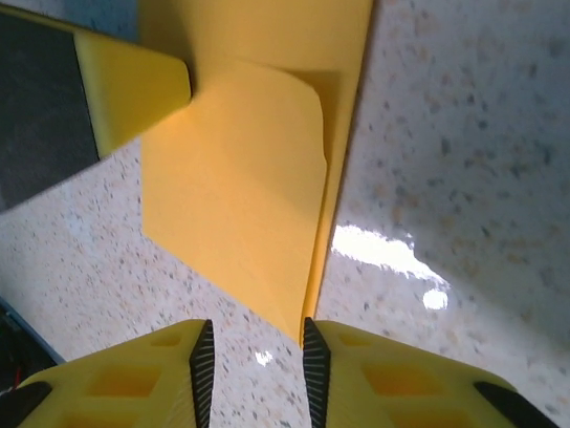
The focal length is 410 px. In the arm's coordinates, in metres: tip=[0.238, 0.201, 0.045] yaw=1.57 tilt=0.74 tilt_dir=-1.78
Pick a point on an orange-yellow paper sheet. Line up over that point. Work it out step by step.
Orange-yellow paper sheet: pixel (264, 9)
Spot straight below the gripper: (347, 272)
Error right in the image ≈ -0.030 m
Error up in the image ≈ 0.073 m
Image right, in the arm's axes = (cos(yaw), sin(yaw)) = (cos(1.57), sin(1.57)) = (0.001, 1.000)
Image up, in the arm's axes = (-sin(yaw), cos(yaw)) = (-1.000, 0.001)
Move = error right × image right + error up × image up = -0.030 × (0.001, 1.000) + 0.073 × (-1.000, 0.001) = (-0.073, -0.030) m
Goal = tip + move = (0.238, 0.201) + (-0.073, -0.030) = (0.165, 0.171) m
Distance to move = √((-0.073)² + (-0.030)²) = 0.079 m
Lined up already (within 0.02 m)? 0.079 ≥ 0.02, so no
